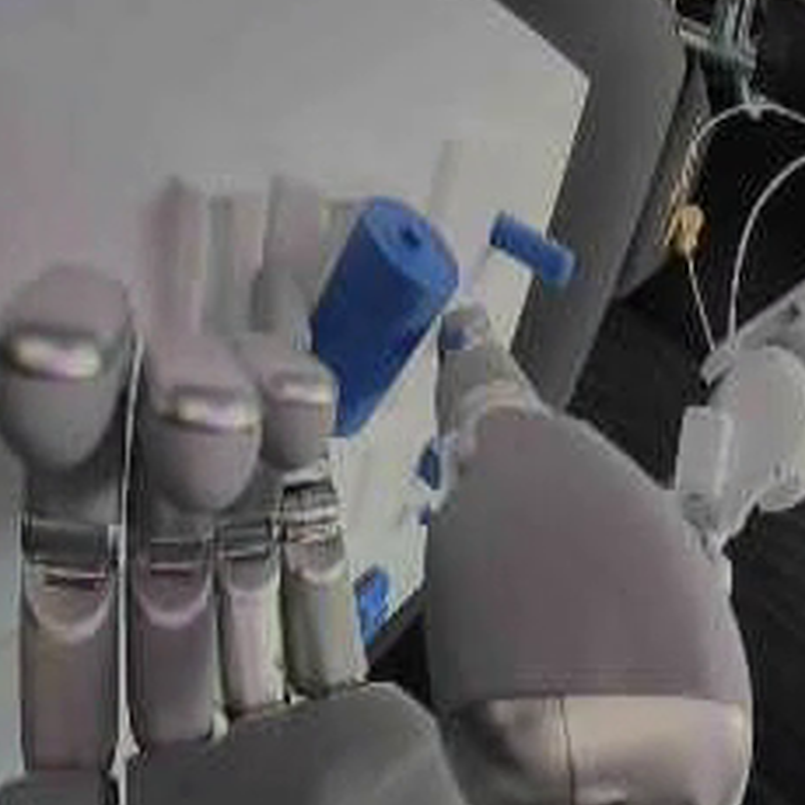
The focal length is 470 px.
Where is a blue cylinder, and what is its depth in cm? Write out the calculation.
Pixel: (393, 271)
Edges: (323, 292), (414, 344)
Size in pixels = √((414 - 323)² + (344 - 292)²) = 105 px
Actual size ≈ 3.0 cm
Distance = focal length · actual size / size in pixels = 470 · 3.0 / 105 = 13.4 cm
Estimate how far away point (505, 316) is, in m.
0.30
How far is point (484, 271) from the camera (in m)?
0.24
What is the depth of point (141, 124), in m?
0.09
